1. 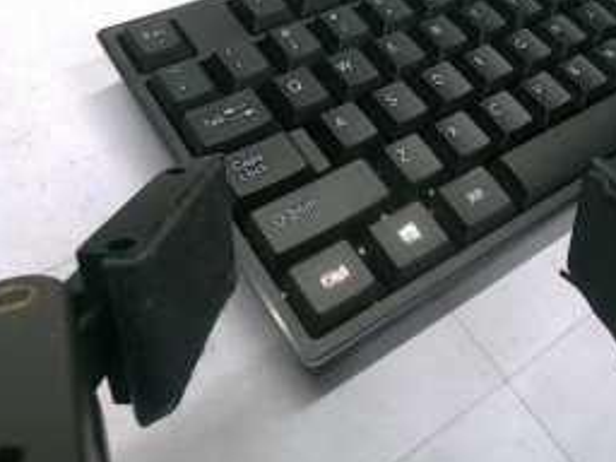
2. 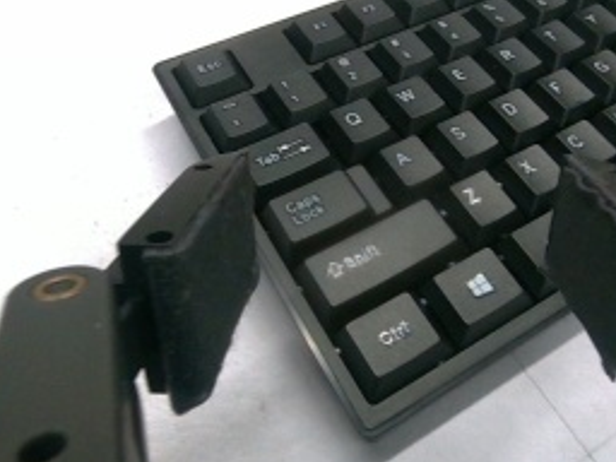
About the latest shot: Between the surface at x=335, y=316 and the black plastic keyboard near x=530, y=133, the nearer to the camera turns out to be the surface at x=335, y=316.
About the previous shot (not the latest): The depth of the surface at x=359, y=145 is 15.0 cm.
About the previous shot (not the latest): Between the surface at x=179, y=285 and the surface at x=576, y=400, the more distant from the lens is the surface at x=576, y=400.
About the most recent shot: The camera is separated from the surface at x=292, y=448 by 12.0 cm.
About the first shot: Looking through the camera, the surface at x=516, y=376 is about 13.4 cm away.
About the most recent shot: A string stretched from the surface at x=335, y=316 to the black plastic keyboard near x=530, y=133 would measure 7.7 cm.
